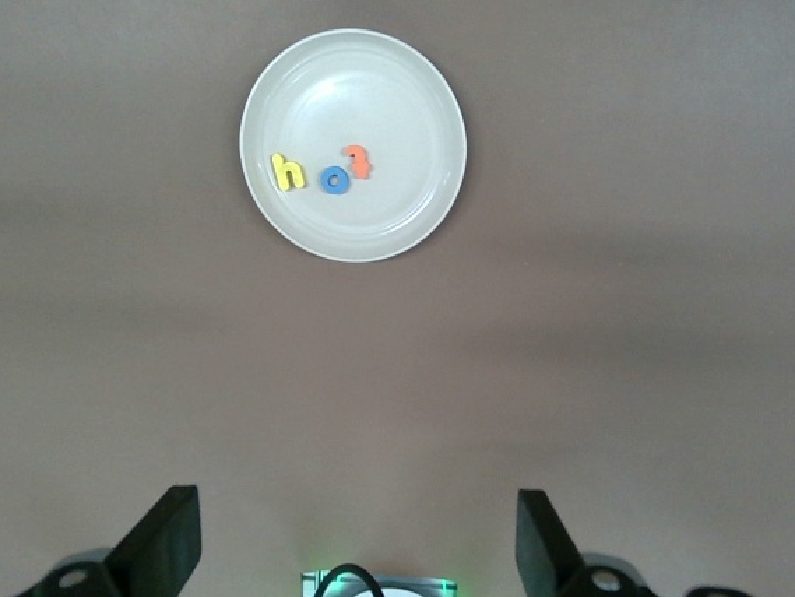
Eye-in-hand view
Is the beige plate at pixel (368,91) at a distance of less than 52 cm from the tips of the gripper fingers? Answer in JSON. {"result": true}
